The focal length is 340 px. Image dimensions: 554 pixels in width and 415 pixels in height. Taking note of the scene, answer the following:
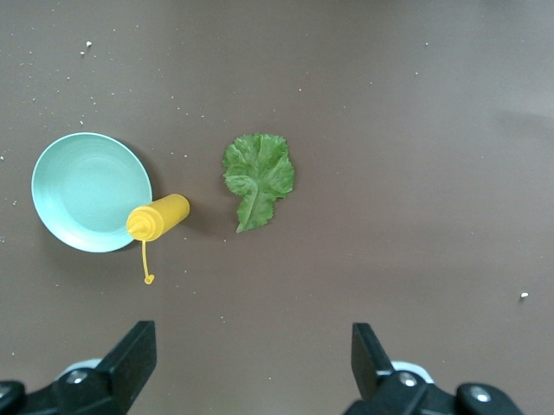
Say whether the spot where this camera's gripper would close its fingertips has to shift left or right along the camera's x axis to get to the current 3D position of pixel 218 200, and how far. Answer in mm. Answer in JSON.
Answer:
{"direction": "left", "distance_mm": 92}

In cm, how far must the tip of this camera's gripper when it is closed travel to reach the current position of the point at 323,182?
41.9

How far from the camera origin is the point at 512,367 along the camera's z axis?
61.8cm

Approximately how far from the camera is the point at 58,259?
1.942 feet

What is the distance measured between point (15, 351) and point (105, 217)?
328mm

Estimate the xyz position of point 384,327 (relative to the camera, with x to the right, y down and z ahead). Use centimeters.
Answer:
(19.2, 21.5, 60.7)

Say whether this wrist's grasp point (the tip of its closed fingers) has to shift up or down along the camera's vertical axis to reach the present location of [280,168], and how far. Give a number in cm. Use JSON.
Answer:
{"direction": "up", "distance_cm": 12.6}

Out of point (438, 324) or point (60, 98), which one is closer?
point (60, 98)

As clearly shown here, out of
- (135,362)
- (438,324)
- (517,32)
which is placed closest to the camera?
(135,362)

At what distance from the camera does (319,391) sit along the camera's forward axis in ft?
2.075

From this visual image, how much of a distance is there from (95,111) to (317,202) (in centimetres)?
39.5

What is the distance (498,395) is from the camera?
95 mm

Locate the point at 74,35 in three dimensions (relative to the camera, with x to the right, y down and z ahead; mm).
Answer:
(-324, -274, 523)

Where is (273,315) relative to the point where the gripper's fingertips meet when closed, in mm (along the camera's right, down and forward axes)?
(1, 132, 441)

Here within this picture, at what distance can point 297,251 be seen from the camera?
583 mm

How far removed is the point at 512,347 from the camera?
61.1cm

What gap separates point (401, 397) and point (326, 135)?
48.5 centimetres

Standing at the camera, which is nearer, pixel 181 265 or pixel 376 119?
pixel 376 119

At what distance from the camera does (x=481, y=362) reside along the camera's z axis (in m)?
0.617

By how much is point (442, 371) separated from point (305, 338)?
0.872 ft

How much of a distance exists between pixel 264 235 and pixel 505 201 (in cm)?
41.4

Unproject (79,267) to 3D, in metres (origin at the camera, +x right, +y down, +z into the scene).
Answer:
(-0.358, 0.105, 0.594)

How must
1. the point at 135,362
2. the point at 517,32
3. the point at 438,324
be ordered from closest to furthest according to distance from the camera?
the point at 135,362
the point at 517,32
the point at 438,324

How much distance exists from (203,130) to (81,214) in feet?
0.843

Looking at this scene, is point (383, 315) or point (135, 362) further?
point (383, 315)

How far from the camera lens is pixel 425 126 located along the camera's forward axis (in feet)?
1.775

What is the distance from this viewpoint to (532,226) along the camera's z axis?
0.569m
